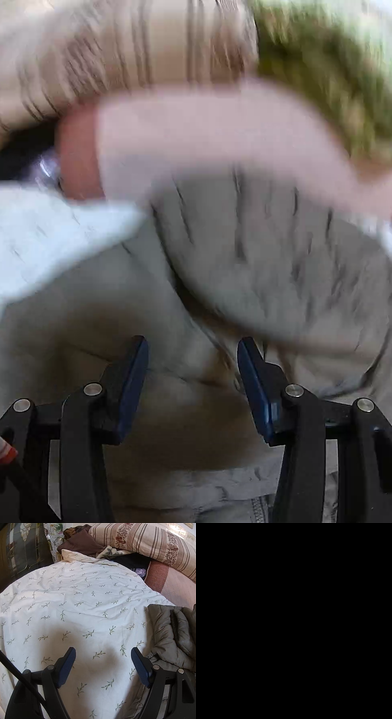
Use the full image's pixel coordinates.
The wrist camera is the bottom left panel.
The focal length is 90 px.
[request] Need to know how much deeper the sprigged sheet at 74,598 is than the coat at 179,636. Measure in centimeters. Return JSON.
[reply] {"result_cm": 11.1}
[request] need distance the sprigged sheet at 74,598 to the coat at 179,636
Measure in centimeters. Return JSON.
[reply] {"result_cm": 29.4}
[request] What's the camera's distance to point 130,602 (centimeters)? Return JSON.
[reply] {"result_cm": 28.3}
